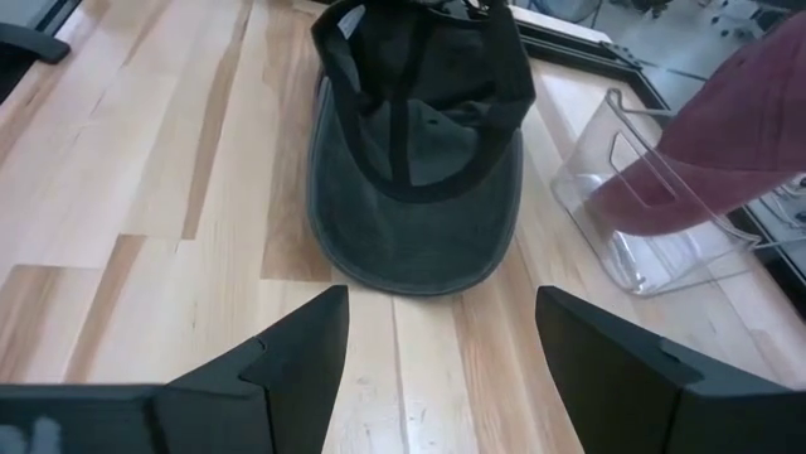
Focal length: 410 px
Operator: Would a gripper nudging the maroon hat straight to the image's vertical midline push it right or left?
Robot: left
Operator: Suppose a robot drags the maroon hat a little to the right. Relative to the image, is that toward the centre or away from the centre?
Robot: away from the centre
